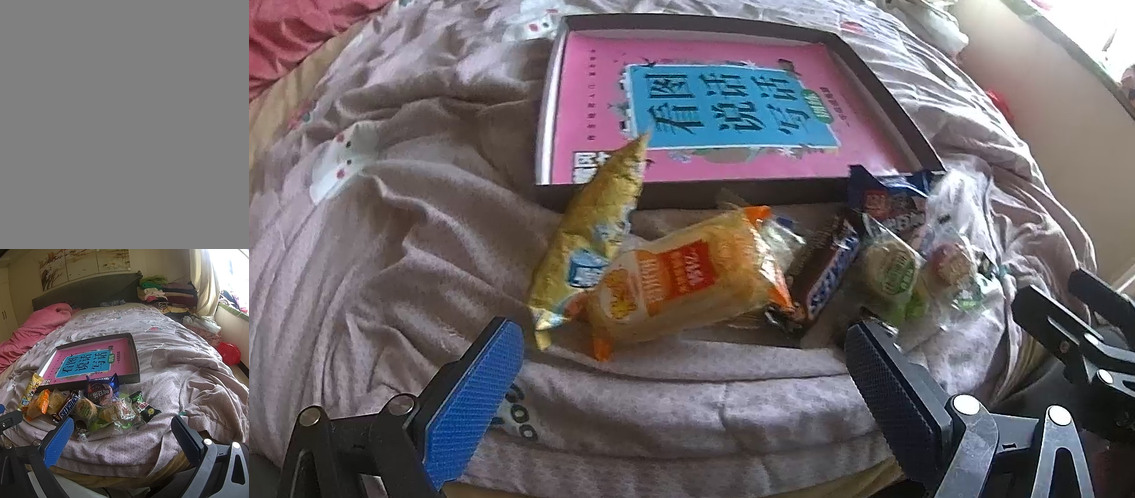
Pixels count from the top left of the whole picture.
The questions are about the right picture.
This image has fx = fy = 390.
### From this photo, how wide is the gold pack @ (595, 221)? Give it in centimetres.
3.0 cm

### What depth would a depth sensor at the camera report for the shallow dark box @ (883, 89)? Give it in centimetres.
33.1 cm

### distance from camera to the gold pack @ (595, 221)? Give it in centimetres.
17.1 cm

### Give me the direct distance from the gold pack @ (595, 221) to the orange bread pack @ (688, 277). Give it in centimetres.
4.9 cm

